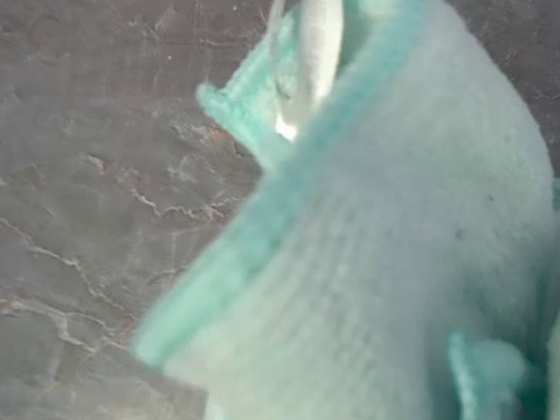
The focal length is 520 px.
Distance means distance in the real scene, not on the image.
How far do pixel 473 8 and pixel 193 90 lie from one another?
15.0 centimetres

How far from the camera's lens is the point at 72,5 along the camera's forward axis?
0.32 m

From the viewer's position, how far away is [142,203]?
284 millimetres

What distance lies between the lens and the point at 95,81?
1.003 feet

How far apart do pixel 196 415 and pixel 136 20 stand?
186 millimetres

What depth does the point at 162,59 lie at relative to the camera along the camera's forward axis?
0.980 ft

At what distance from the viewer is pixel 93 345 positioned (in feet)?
0.91

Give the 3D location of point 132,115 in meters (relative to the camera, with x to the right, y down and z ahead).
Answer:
(-0.068, -0.046, 0.296)

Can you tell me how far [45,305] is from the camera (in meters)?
0.29

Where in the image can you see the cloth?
(397,254)

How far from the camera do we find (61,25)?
318mm

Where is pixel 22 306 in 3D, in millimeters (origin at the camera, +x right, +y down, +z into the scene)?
(-105, 36, 289)

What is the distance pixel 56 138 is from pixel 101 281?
0.240ft

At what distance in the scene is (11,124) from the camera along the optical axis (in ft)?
1.02

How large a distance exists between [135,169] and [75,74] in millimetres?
61
